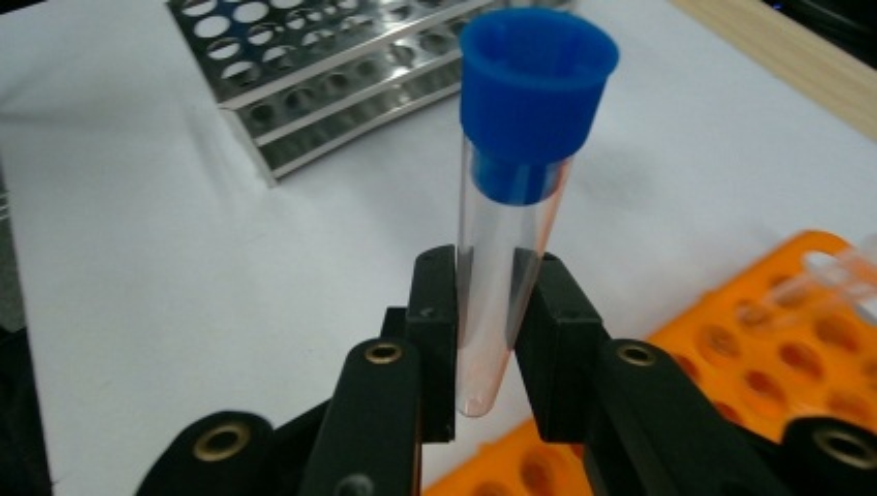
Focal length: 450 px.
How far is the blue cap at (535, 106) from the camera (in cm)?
4.7
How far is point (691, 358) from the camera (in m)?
0.182
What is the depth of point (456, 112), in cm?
31.6
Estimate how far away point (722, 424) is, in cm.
5.4
